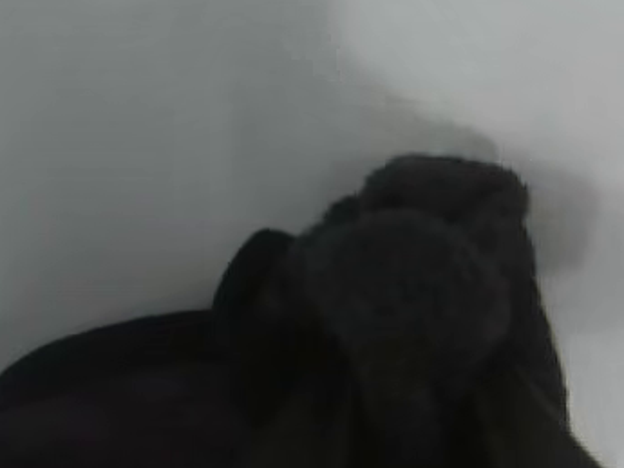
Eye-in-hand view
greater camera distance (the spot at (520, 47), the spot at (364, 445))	spot at (520, 47)
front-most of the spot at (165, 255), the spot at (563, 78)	spot at (563, 78)
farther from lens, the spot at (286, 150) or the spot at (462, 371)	spot at (286, 150)
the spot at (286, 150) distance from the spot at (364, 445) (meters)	0.057
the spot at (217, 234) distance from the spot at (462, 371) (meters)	0.060
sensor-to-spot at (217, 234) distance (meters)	0.148
